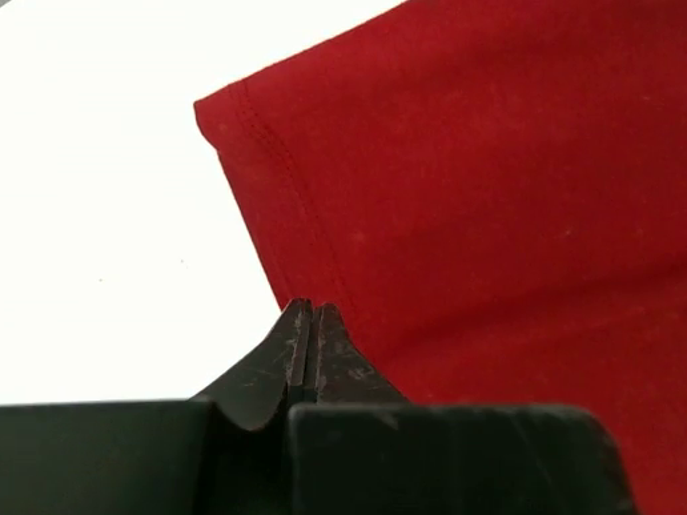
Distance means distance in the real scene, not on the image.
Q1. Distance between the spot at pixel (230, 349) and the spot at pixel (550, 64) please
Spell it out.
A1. Seventeen centimetres.

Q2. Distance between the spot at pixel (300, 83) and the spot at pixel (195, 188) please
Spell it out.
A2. Seven centimetres.

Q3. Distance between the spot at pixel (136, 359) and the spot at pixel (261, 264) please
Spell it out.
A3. Nine centimetres.

